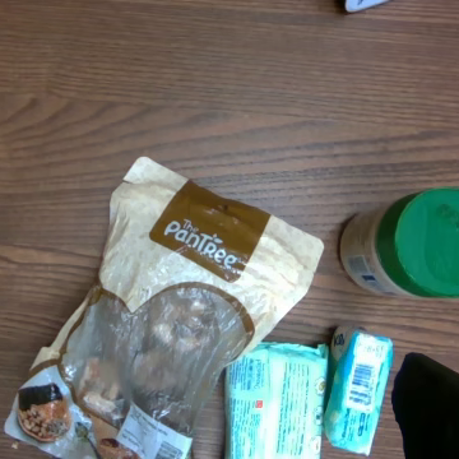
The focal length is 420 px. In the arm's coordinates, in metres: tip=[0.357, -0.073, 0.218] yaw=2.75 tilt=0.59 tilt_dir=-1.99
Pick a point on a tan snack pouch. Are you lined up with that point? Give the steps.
Tan snack pouch: at (184, 306)
Going straight down, the gripper lands at: (164, 318)
Error right in the picture ≈ 0.013 m
Error up in the picture ≈ 0.008 m
Picture right, in the arm's axes = (cos(yaw), sin(yaw)) = (cos(2.75), sin(2.75)) = (-0.924, 0.382)
Picture up, in the arm's axes = (-sin(yaw), cos(yaw)) = (-0.382, -0.924)
Move = error right × picture right + error up × picture up = 0.013 × (-0.924, 0.382) + 0.008 × (-0.382, -0.924) = (-0.015, -0.002) m
Goal = tip + move = (0.357, -0.073) + (-0.015, -0.002) = (0.342, -0.075) m
Distance to move = √((-0.015)² + (-0.002)²) = 0.015 m
Lined up (within 0.02 m)? 0.015 < 0.02, so yes
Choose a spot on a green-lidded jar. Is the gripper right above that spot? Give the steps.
Green-lidded jar: at (426, 245)
Going straight down, the gripper lands at: (164, 318)
Error right in the picture ≈ 0.153 m
Error up in the picture ≈ 0.047 m
Picture right, in the arm's axes = (cos(yaw), sin(yaw)) = (cos(2.75), sin(2.75)) = (-0.924, 0.382)
Picture up, in the arm's axes = (-sin(yaw), cos(yaw)) = (-0.382, -0.924)
Move = error right × picture right + error up × picture up = 0.153 × (-0.924, 0.382) + 0.047 × (-0.382, -0.924) = (-0.159, 0.015) m
Goal = tip + move = (0.357, -0.073) + (-0.159, 0.015) = (0.198, -0.058) m
Distance to move = √((-0.159)² + 0.015²) = 0.160 m
Lined up (within 0.02 m)? 0.160 ≥ 0.02, so no
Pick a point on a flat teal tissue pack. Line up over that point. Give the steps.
Flat teal tissue pack: at (276, 402)
Going straight down, the gripper lands at: (164, 318)
Error right in the picture ≈ 0.078 m
Error up in the picture ≈ -0.058 m
Picture right, in the arm's axes = (cos(yaw), sin(yaw)) = (cos(2.75), sin(2.75)) = (-0.924, 0.382)
Picture up, in the arm's axes = (-sin(yaw), cos(yaw)) = (-0.382, -0.924)
Move = error right × picture right + error up × picture up = 0.078 × (-0.924, 0.382) + (-0.058) × (-0.382, -0.924) = (-0.050, 0.083) m
Goal = tip + move = (0.357, -0.073) + (-0.050, 0.083) = (0.307, 0.010) m
Distance to move = √((-0.050)² + 0.083²) = 0.097 m
Lined up already (within 0.02 m)? 0.097 ≥ 0.02, so no
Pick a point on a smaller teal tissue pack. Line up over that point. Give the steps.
Smaller teal tissue pack: at (360, 390)
Going straight down, the gripper lands at: (164, 318)
Error right in the picture ≈ 0.126 m
Error up in the picture ≈ -0.044 m
Picture right, in the arm's axes = (cos(yaw), sin(yaw)) = (cos(2.75), sin(2.75)) = (-0.924, 0.382)
Picture up, in the arm's axes = (-sin(yaw), cos(yaw)) = (-0.382, -0.924)
Move = error right × picture right + error up × picture up = 0.126 × (-0.924, 0.382) + (-0.044) × (-0.382, -0.924) = (-0.100, 0.089) m
Goal = tip + move = (0.357, -0.073) + (-0.100, 0.089) = (0.257, 0.016) m
Distance to move = √((-0.100)² + 0.089²) = 0.134 m
Lined up already (within 0.02 m)? 0.134 ≥ 0.02, so no
